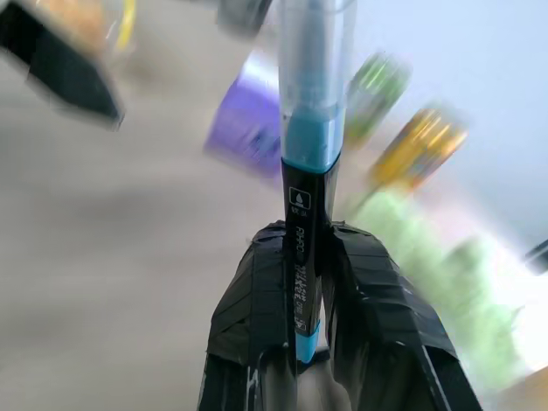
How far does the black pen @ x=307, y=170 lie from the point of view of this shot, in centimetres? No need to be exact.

Approx. 7 cm.

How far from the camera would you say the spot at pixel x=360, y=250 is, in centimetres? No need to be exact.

Approx. 8 cm.

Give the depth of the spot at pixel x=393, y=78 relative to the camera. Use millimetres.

Approx. 423 mm.

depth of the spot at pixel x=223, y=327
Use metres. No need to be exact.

Approx. 0.06 m.

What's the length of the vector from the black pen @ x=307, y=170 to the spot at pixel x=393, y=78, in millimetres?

Approx. 405 mm.

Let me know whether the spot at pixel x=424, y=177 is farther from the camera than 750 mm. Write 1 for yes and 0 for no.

0

